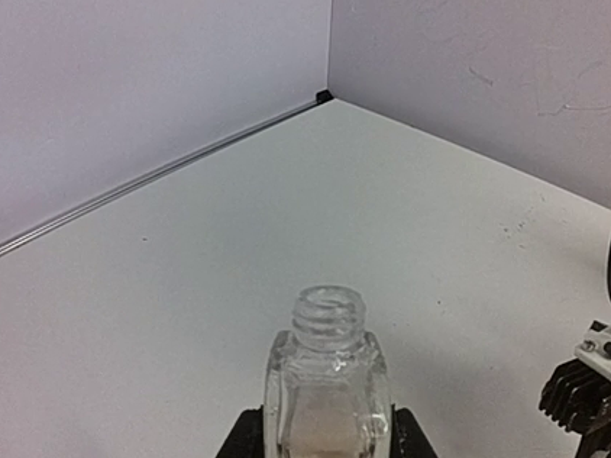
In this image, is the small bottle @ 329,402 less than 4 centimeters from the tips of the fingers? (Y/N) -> Y
